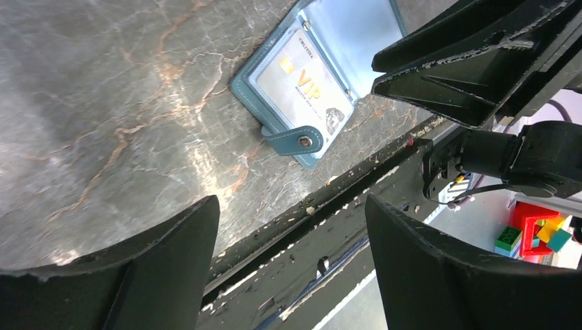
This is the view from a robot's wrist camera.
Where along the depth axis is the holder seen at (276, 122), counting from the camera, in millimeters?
227 millimeters
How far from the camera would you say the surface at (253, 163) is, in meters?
0.231 meters
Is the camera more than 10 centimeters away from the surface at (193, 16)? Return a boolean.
true
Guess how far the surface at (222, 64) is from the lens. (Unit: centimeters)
19.7 centimeters
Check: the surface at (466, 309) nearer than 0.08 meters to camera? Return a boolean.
true
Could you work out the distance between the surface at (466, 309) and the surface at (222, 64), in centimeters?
18.7 centimeters
